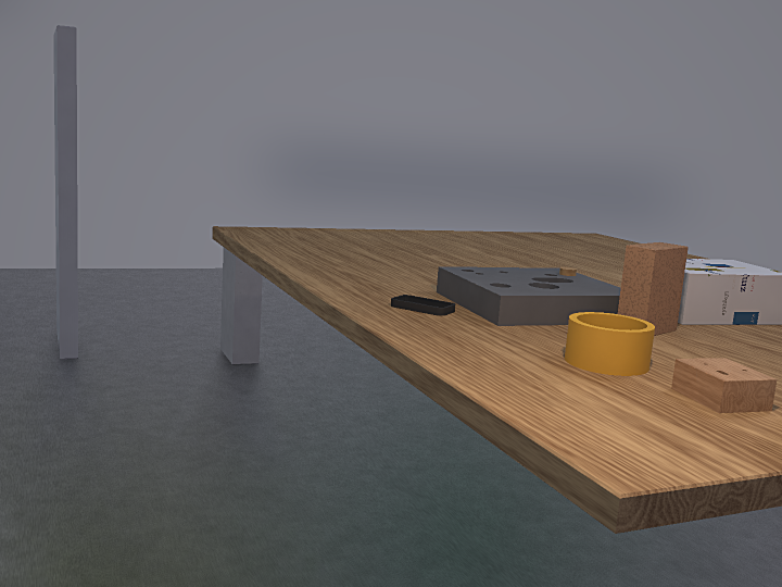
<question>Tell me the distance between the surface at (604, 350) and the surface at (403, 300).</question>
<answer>14.3 in</answer>
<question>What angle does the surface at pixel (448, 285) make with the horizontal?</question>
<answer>90°</answer>
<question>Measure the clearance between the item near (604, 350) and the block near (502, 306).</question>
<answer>5.0 in</answer>
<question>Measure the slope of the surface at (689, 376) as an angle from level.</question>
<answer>90°</answer>
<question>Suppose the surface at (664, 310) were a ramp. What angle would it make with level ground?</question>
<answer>90°</answer>
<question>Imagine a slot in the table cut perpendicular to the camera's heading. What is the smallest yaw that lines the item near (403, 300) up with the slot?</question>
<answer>30°</answer>
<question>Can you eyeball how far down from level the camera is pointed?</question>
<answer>11°</answer>
